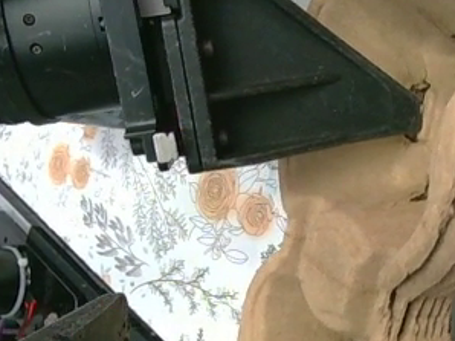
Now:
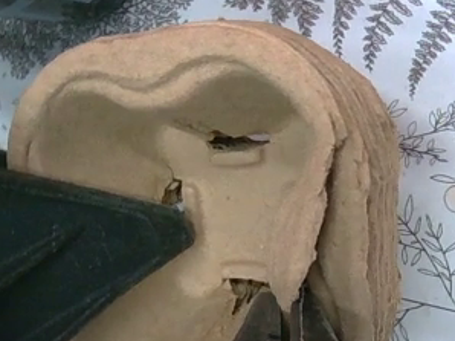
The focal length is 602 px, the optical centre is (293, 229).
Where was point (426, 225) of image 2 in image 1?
out of view
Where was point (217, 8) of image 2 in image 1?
out of view
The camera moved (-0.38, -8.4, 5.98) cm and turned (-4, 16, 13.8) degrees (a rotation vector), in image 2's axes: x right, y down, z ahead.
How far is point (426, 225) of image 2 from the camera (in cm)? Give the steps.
Match in image 1: out of view, so can't triangulate
Depth ≈ 21.1 cm
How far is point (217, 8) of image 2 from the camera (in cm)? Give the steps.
Match in image 1: out of view, so can't triangulate
Depth ≈ 23.7 cm
